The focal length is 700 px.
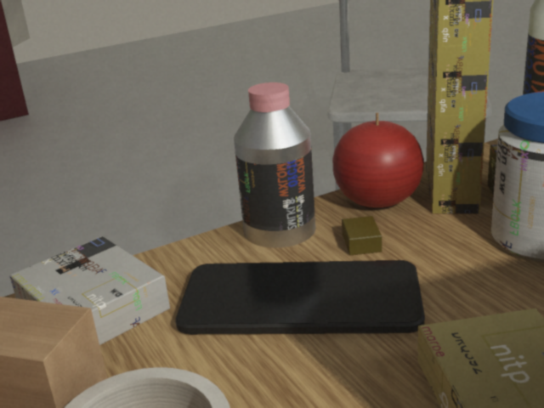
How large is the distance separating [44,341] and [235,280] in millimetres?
158

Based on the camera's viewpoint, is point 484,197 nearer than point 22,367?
No

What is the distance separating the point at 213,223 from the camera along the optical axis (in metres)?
2.368

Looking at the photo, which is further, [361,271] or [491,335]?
[361,271]

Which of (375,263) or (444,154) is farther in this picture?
(444,154)

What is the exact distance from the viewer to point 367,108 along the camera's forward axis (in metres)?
1.918

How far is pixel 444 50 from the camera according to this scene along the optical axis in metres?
0.514

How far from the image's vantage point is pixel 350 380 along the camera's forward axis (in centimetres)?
40.4

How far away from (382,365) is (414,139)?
0.725 feet

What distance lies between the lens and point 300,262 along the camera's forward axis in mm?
509

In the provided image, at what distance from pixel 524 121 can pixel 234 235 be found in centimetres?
23.8

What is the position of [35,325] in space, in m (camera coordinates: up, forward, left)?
(-0.066, 0.381, 0.129)

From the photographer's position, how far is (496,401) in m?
0.343

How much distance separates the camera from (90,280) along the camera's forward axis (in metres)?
0.471

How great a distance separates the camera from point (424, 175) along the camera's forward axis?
0.644m

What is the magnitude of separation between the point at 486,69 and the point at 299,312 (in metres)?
0.229

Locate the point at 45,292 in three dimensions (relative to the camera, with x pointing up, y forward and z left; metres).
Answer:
(-0.059, 0.462, 0.149)
